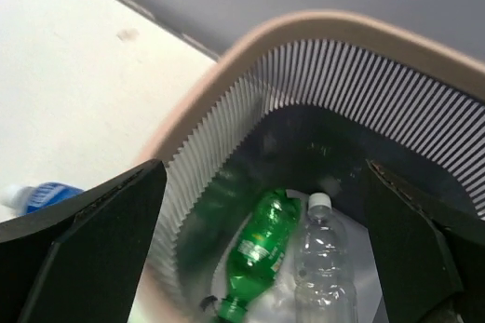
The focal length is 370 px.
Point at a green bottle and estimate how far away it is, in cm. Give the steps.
Pixel: (255, 258)
Opposite edges: (225, 320), (287, 196)
Span in pixels = √((287 - 225)² + (320 - 196)²) = 139 px
Actual span ≈ 15.8 cm
Distance from the camera = focal length · actual span / span in pixels = 370 · 15.8 / 139 = 42.1 cm
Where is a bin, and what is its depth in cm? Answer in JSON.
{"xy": [321, 91], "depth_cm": 34.0}
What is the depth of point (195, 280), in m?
0.352
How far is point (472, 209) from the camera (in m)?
0.320
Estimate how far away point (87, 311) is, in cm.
9.2
